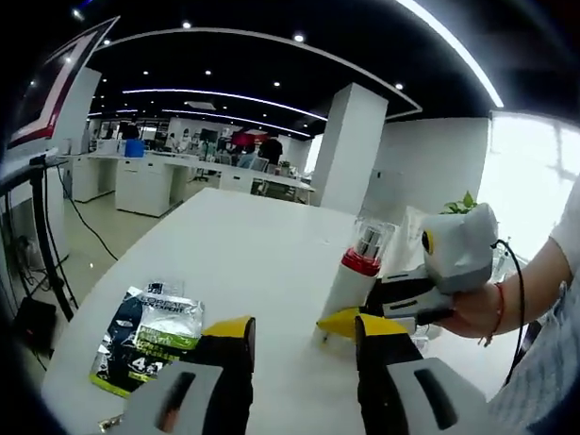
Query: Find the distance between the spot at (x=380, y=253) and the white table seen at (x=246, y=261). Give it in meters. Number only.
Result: 0.275
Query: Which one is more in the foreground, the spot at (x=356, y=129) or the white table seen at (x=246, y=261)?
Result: white table seen at (x=246, y=261)
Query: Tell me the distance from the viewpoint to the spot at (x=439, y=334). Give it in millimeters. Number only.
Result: 235
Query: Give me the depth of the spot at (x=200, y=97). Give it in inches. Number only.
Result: 167.1
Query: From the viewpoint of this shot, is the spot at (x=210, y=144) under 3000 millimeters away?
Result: No
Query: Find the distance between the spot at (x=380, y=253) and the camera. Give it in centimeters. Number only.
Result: 17.4
